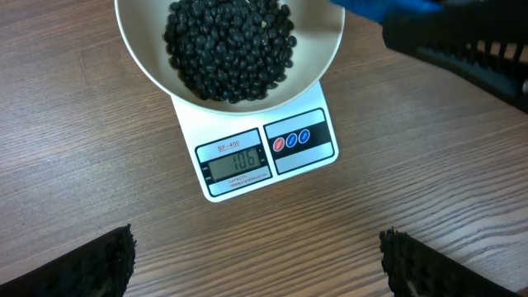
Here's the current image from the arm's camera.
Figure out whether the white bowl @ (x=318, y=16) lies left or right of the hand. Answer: Right.
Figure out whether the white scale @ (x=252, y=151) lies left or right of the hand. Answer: Left.
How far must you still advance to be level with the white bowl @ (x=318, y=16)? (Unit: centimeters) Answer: 19.2 cm.
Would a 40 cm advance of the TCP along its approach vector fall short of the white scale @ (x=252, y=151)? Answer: No.
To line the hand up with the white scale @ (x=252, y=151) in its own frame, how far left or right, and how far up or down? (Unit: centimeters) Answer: Left: 1.3 cm, then down: 5.3 cm.
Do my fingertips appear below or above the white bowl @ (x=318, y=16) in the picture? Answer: Below.
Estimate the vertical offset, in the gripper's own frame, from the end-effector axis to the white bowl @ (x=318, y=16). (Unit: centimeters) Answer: Up: 7.3 cm.
